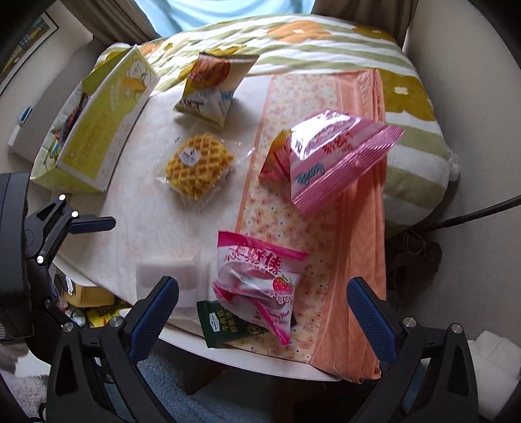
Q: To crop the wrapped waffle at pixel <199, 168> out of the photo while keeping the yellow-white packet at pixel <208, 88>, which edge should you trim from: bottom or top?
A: bottom
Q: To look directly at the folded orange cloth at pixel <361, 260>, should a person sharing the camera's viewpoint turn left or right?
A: right
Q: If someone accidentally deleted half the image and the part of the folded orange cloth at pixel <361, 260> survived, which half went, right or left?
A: left
